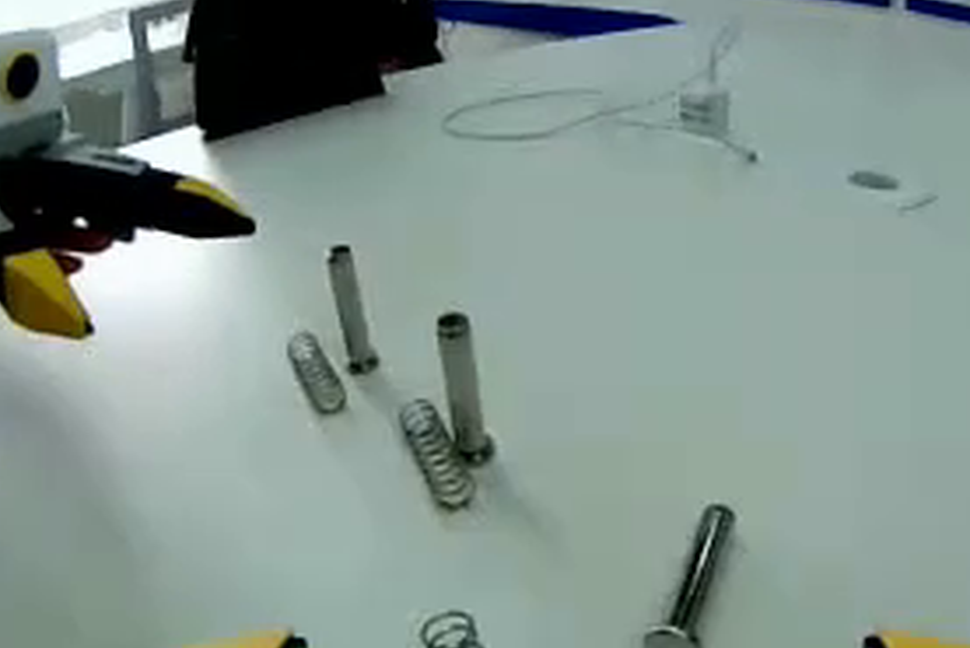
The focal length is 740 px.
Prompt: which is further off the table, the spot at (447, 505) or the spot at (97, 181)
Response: spot at (97, 181)

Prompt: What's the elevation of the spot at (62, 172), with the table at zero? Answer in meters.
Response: 0.116

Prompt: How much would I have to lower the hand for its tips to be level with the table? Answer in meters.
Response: 0.069

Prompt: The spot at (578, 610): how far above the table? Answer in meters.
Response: 0.000

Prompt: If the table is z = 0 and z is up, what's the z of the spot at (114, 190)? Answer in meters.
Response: 0.104

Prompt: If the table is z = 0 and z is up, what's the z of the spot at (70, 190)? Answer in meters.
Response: 0.107

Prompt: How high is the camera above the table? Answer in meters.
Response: 0.183

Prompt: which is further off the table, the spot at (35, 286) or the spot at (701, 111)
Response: spot at (35, 286)

